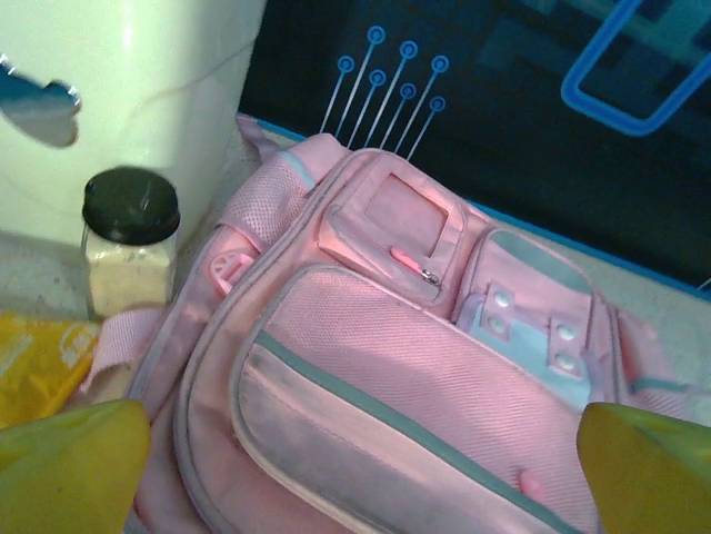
> How far forward along the gripper's axis does the bag near (371,361) sit relative to the gripper's fingertips?
5.4 inches.
> How much left-right adjustment before the fingers are lined up with the bag near (371,361)?
Right: 0.2 inches.
